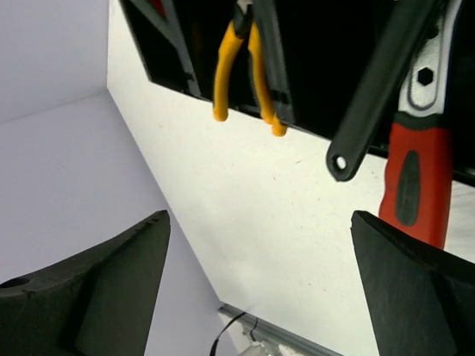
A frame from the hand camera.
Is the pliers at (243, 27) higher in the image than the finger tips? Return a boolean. True
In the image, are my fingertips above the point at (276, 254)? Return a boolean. True
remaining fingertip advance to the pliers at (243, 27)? 15.9 centimetres
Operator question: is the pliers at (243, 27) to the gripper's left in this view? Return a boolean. True
